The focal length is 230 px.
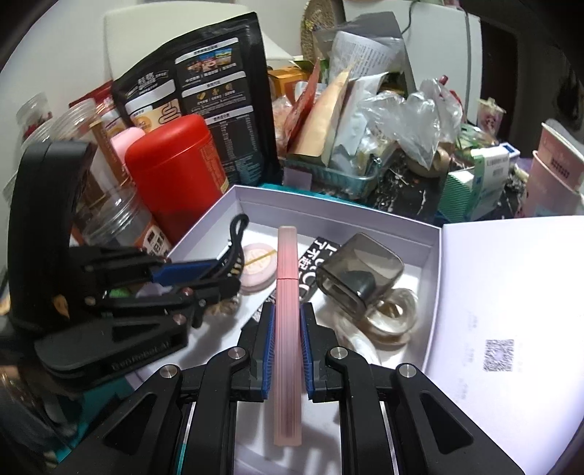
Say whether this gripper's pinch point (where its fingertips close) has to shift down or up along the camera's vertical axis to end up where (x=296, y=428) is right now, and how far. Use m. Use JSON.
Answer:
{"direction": "down", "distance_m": 0.049}

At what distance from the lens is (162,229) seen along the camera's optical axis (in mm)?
229

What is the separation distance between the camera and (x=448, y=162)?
25.0cm

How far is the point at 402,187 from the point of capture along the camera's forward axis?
304mm

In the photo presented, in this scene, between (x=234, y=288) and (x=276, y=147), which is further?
(x=276, y=147)

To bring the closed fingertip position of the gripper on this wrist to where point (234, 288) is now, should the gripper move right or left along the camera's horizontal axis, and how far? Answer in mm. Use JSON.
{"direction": "left", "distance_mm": 41}

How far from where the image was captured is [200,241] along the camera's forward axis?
22.2 centimetres

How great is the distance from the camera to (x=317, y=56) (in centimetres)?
36.6

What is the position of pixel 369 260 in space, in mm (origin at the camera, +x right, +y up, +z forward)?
(53, -7, 138)

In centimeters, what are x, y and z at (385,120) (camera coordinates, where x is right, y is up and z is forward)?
(10.2, 13.3, 18.9)

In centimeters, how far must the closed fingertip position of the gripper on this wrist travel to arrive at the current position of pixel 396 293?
7.8

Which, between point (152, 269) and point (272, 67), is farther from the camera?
point (272, 67)

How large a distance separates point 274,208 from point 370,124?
0.538 feet

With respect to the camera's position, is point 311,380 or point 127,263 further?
point 127,263

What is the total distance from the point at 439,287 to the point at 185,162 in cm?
23.7

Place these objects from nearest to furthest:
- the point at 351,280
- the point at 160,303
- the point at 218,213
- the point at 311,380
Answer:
1. the point at 311,380
2. the point at 160,303
3. the point at 351,280
4. the point at 218,213

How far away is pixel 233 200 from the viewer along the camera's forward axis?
0.251 meters

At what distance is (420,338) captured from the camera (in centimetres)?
12.4

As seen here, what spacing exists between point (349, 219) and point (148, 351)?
18.9 cm

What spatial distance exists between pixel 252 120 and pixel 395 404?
1.002ft

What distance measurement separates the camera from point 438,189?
291mm

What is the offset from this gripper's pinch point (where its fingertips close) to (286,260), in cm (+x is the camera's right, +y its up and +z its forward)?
(-0.2, 3.0, 0.6)

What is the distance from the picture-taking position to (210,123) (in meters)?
0.246

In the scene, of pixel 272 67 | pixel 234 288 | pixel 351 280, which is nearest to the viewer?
pixel 351 280

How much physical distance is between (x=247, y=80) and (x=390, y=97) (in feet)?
0.551

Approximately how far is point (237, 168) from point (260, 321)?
24.5 cm

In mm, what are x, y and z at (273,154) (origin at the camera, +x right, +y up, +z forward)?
(-20, 134, 296)
